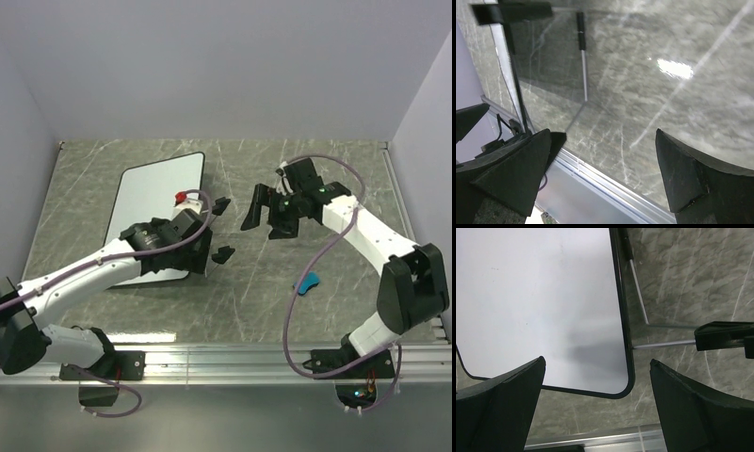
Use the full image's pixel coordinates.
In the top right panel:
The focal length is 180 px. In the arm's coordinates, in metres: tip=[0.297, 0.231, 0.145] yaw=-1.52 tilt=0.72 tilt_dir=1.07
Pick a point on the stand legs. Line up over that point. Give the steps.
Stand legs: pixel (583, 56)
Going straight down, the gripper lands at: (665, 84)
Gap right in the picture: about -0.141 m
Gap up in the picture: about 0.018 m
Picture right, in the arm's axes = (cos(yaw), sin(yaw)) = (cos(-1.52), sin(-1.52)) = (0.051, -0.999)
Picture up, in the arm's axes = (-sin(yaw), cos(yaw)) = (0.999, 0.051)
Move = gap right * picture right + gap up * picture up = -0.141 * (0.051, -0.999) + 0.018 * (0.999, 0.051) = (0.011, 0.142) m
Target = tip + move = (0.297, 0.231) + (0.011, 0.142) = (0.308, 0.373) m
Length of the move = sqrt(0.011^2 + 0.142^2) = 0.142 m
Lined up before moving (within 0.02 m)? 0.142 >= 0.02, so no
